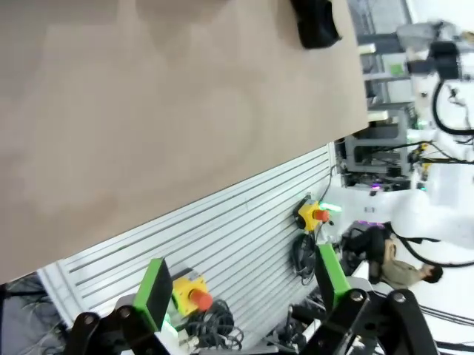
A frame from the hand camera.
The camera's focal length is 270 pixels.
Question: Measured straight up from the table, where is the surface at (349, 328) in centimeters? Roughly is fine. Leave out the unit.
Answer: 34

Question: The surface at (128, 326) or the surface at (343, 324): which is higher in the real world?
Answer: surface at (343, 324)

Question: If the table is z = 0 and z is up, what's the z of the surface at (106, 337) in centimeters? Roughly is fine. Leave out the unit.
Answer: 26

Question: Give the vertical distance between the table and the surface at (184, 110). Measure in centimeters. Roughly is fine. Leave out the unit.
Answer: 0

